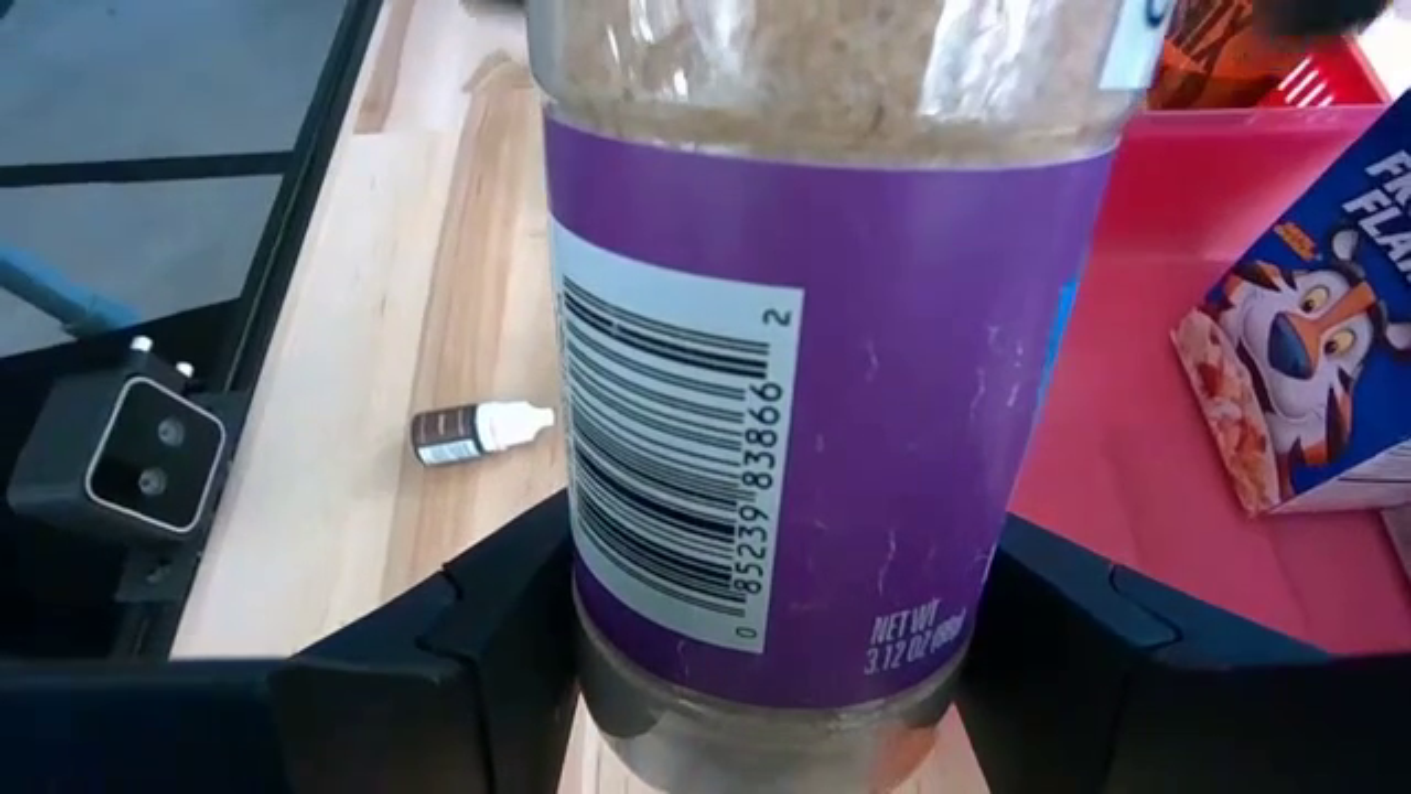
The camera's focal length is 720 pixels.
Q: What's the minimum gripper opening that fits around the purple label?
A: 4.1 cm.
